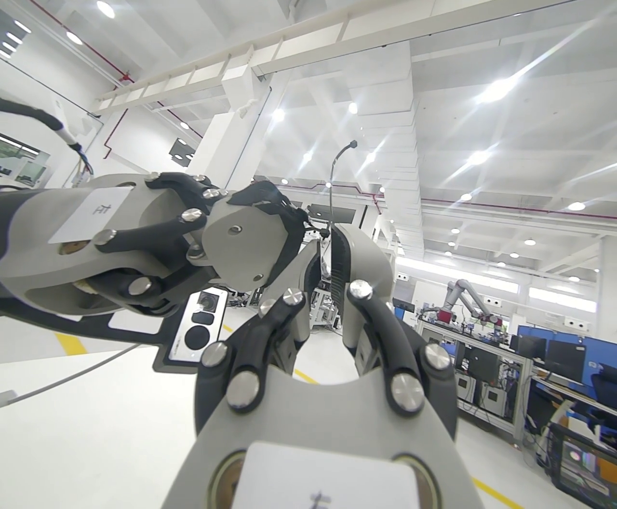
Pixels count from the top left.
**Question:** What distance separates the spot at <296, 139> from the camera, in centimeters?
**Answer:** About 487.2 cm.

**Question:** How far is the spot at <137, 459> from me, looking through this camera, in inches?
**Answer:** About 11.5 in.

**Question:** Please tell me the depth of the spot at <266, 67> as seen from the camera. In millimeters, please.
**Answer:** About 2550 mm.

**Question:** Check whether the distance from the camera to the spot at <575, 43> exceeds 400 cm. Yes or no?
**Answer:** No.

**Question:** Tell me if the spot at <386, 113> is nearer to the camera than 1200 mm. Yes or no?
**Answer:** No.

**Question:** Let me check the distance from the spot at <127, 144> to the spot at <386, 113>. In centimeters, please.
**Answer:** About 576.2 cm.

